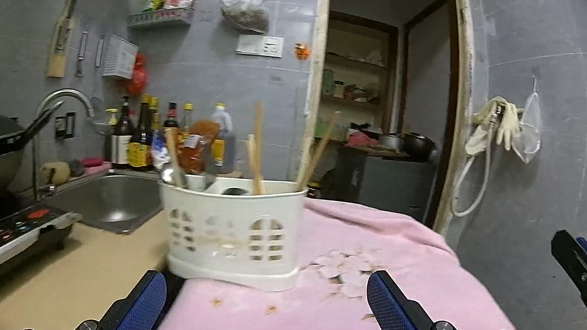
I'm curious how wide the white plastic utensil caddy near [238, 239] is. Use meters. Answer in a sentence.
The white plastic utensil caddy near [238, 239] is approximately 0.168 m in width.
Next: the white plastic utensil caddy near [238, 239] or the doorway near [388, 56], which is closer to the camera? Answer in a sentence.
For the white plastic utensil caddy near [238, 239] versus the doorway near [388, 56], closer to the camera is the white plastic utensil caddy.
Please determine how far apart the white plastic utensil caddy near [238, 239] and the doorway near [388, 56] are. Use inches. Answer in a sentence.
A string stretched from the white plastic utensil caddy near [238, 239] to the doorway near [388, 56] would measure 91.7 in.
